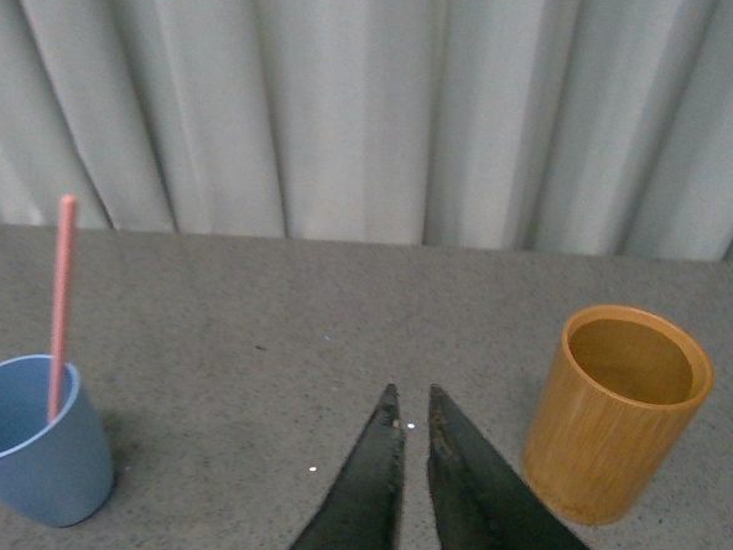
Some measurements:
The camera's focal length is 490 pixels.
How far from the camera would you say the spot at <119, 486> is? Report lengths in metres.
Maybe 0.354 metres.

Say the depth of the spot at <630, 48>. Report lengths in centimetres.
Close to 47.0 centimetres.

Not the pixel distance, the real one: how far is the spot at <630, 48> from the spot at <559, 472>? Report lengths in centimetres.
It comes to 39.6 centimetres.

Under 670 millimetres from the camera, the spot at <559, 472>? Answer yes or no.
yes

